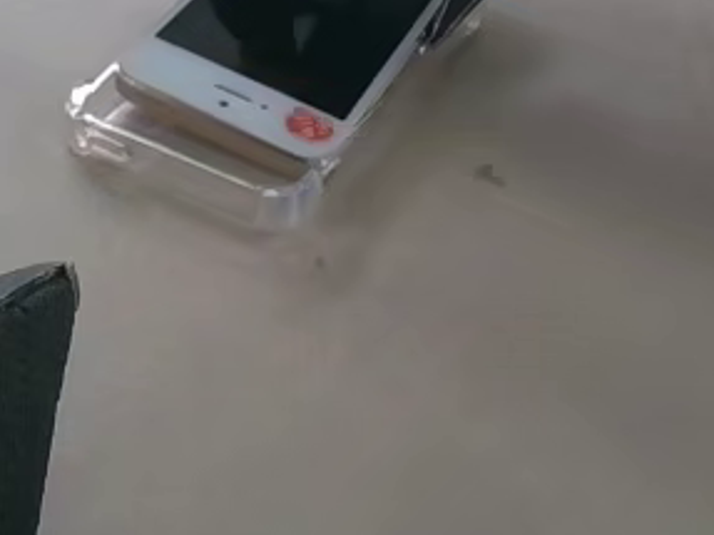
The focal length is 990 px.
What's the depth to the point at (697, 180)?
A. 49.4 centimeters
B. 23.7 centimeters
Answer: B
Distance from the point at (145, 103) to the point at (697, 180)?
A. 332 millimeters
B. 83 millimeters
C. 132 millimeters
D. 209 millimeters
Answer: C
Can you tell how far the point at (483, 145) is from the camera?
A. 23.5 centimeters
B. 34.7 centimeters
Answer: A
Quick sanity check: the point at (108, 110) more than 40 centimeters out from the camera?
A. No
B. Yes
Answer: A
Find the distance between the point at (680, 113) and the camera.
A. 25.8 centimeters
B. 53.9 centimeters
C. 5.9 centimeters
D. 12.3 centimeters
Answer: A
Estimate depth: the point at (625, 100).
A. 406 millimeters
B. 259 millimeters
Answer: B
